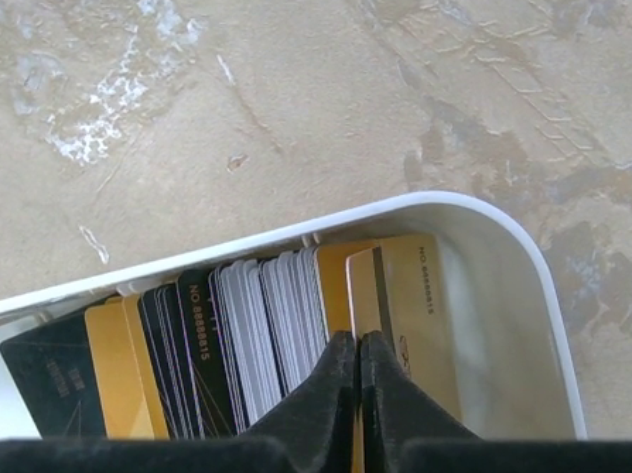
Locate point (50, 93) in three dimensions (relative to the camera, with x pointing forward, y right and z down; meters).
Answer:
(0.226, -0.102, -0.054)

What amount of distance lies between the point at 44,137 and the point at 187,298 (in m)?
0.095

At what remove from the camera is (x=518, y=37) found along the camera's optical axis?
0.721ft

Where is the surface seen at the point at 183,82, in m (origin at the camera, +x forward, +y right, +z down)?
(0.224, -0.051, -0.059)

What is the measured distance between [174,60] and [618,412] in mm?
228

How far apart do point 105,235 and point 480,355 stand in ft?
0.502

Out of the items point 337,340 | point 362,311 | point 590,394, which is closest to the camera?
point 337,340

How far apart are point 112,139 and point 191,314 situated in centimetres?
8.4

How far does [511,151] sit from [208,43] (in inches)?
4.94

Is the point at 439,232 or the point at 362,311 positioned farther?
the point at 439,232

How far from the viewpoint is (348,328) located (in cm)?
17.7

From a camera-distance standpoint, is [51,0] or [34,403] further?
[51,0]

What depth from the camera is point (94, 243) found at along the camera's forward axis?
0.224 metres

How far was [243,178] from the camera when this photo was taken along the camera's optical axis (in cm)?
22.2

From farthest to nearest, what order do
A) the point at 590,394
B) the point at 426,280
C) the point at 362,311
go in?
1. the point at 590,394
2. the point at 426,280
3. the point at 362,311

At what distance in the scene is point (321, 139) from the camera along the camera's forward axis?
0.727 feet

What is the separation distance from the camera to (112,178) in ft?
0.736

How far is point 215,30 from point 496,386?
17.4 cm

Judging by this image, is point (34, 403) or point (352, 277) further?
point (34, 403)

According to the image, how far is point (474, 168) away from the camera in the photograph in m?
0.219

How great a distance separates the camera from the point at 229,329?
0.601 feet

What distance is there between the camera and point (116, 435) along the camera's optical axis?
7.51 inches

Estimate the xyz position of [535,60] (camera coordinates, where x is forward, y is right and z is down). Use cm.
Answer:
(21.9, 8.7, -7.0)
